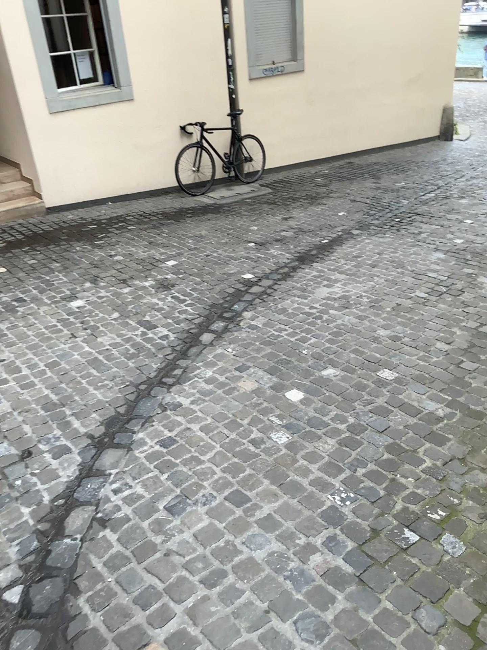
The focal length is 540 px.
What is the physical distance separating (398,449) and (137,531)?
3.85ft

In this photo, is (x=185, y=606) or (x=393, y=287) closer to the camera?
(x=185, y=606)

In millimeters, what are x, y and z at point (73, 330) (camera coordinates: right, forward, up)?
(-1169, 3738, -84)

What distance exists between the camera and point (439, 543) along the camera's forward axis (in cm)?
189

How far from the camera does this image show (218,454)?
2.46 meters

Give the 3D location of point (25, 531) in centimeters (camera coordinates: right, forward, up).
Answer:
(-85, 211, -83)

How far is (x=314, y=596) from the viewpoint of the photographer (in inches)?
68.1

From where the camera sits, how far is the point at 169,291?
4305 millimetres

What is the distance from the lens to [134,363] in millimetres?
3316

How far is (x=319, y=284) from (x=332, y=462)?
2181 mm

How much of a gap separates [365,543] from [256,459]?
2.09 ft

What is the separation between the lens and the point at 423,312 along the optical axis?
3.74 meters

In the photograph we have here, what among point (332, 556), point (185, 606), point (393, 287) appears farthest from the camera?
point (393, 287)

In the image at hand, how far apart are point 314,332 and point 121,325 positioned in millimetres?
1349

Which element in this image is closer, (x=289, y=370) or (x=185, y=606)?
(x=185, y=606)

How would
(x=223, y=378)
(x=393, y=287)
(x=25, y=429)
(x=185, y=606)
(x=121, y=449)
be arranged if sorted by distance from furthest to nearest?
(x=393, y=287), (x=223, y=378), (x=25, y=429), (x=121, y=449), (x=185, y=606)

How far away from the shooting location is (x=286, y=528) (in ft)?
6.59

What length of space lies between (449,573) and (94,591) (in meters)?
1.19

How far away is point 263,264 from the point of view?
4727mm

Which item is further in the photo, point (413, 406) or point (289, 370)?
point (289, 370)

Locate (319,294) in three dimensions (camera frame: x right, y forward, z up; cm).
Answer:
(59, 414, 18)

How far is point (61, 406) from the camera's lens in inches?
114

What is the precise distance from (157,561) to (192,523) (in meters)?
0.20
